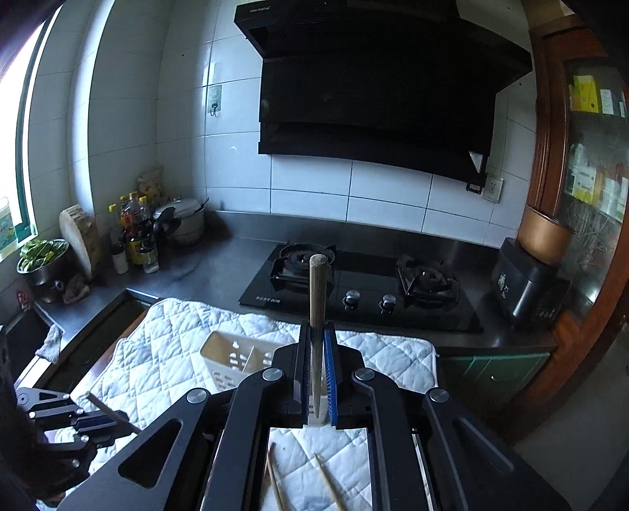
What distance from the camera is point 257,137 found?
2.887 feet

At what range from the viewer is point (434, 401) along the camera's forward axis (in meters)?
0.063

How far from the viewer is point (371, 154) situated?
31.08 inches

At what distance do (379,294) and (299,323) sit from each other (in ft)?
0.949

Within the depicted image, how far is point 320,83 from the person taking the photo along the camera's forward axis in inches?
26.25

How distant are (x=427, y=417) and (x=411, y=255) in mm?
1003

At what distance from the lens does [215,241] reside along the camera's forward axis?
1.020 m

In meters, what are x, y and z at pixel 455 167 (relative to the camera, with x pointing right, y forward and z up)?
(0.538, 0.744, 0.379)

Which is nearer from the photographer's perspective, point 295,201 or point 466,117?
point 466,117

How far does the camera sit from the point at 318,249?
886mm

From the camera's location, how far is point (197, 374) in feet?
1.359

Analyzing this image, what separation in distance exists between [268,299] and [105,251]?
2.361 ft

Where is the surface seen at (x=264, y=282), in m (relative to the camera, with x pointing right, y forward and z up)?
(-0.155, 0.764, -0.047)

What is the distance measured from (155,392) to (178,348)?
127 mm

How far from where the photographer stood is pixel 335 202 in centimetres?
96.5

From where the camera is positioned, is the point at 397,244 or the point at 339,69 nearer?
the point at 339,69

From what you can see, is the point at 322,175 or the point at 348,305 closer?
the point at 348,305
